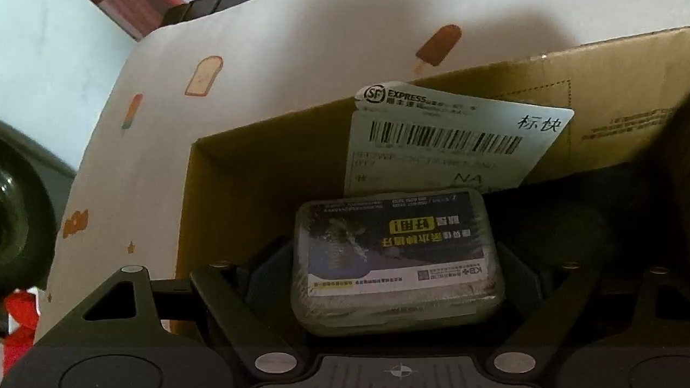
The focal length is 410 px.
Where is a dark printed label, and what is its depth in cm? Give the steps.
Location: (396, 258)
Edge pixels: (308, 251), (480, 236)
Size in the image = √((480 - 308)² + (251 - 236)²) = 173 px
Actual size ≈ 5.7 cm
Distance from the camera = focal length · actual size / size in the image = 410 · 5.7 / 173 = 13.5 cm
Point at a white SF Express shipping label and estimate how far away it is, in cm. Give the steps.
Location: (459, 138)
Edge pixels: (348, 139), (564, 134)
Size in the image = √((564 - 348)² + (139 - 134)²) = 216 px
Actual size ≈ 7.9 cm
Distance from the camera = focal length · actual size / size in the image = 410 · 7.9 / 216 = 15.0 cm
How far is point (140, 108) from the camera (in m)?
0.38
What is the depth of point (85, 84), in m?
0.99
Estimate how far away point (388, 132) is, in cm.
13.9
